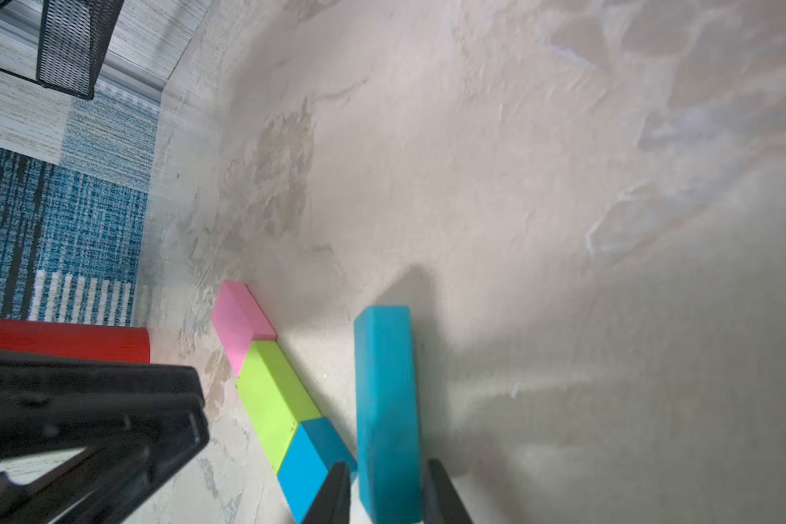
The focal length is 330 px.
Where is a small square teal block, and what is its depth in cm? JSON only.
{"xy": [317, 447], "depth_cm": 13.7}
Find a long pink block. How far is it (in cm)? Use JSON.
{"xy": [241, 323], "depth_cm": 19.5}
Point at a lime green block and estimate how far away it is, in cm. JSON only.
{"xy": [274, 395], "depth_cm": 16.1}
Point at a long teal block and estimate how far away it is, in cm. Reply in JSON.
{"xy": [387, 405], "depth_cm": 11.0}
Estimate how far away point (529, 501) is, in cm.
9.3
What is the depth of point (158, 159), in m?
0.469
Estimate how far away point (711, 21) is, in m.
0.079
